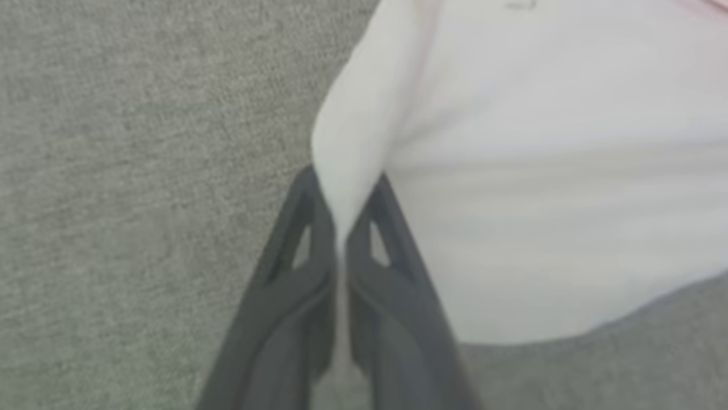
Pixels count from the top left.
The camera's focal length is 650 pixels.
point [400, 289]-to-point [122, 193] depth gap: 6 cm
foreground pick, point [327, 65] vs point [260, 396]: Point [260, 396]
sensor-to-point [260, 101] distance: 14 cm
